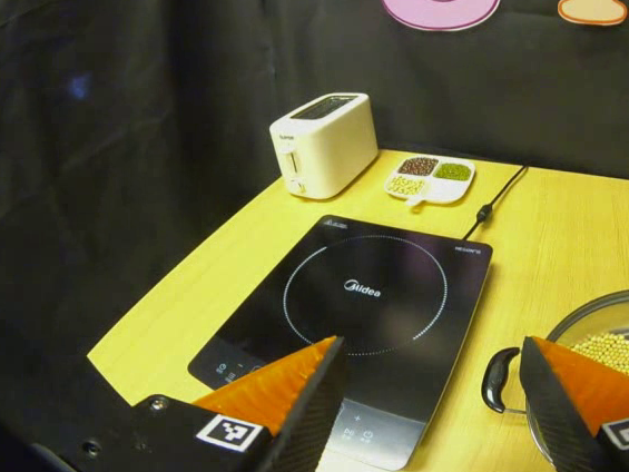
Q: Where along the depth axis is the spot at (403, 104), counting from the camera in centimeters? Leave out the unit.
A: 65.7
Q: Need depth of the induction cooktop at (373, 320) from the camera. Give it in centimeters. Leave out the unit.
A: 37.0
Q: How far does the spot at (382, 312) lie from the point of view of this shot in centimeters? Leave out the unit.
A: 37.5
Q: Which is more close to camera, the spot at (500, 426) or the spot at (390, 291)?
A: spot at (500, 426)
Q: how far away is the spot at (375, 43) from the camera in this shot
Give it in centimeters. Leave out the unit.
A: 60.3
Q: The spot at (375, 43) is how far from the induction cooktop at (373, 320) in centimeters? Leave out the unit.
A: 58.0
